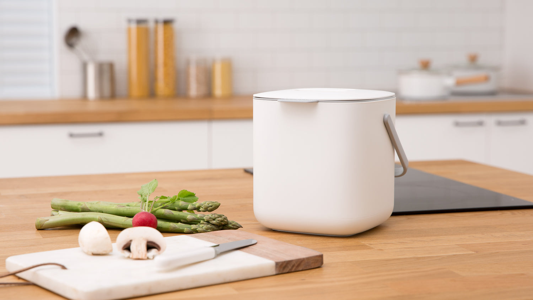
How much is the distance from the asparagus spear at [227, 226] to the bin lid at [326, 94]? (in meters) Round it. around 0.2 m
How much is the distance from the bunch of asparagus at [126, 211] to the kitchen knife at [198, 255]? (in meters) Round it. around 0.2 m
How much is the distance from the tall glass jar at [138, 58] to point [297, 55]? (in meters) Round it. around 0.6 m
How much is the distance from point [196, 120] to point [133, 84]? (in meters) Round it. around 0.5 m
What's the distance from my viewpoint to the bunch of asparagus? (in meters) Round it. around 1.1 m
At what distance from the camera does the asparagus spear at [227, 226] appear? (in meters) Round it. around 1.1 m
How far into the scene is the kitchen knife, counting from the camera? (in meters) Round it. around 1.0 m
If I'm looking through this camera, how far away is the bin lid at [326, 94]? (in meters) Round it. around 1.1 m
